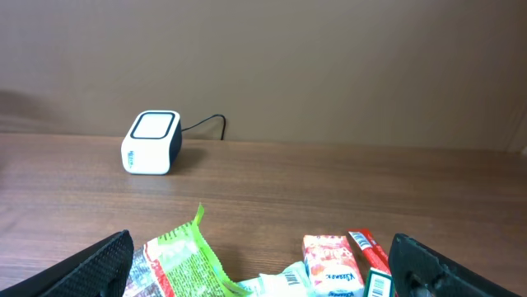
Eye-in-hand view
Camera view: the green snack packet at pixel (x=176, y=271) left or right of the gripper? Looks like left.
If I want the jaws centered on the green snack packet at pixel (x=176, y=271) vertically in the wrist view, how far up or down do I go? Target offset 13.0cm down.
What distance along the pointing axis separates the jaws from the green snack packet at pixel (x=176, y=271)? The green snack packet at pixel (x=176, y=271) is 10.0cm ahead.
